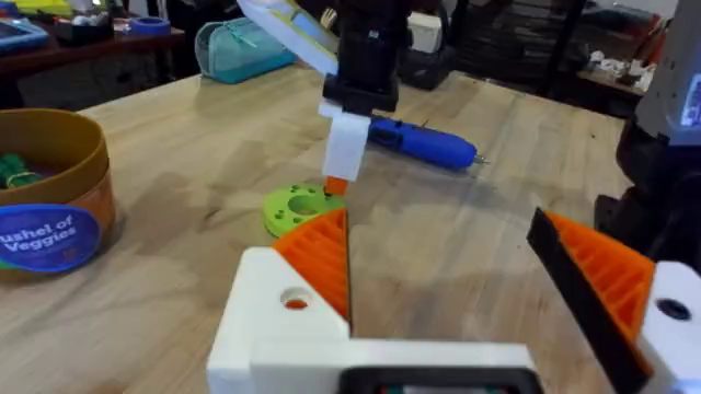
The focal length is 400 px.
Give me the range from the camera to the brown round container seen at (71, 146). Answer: 384 mm.
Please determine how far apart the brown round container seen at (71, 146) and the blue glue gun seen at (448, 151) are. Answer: 438 mm.
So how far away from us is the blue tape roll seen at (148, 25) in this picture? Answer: 1346 mm.
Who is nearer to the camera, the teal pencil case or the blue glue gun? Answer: The blue glue gun.
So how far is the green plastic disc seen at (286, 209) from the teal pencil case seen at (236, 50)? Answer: 433 mm.
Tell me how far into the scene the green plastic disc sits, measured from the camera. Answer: 415 mm.
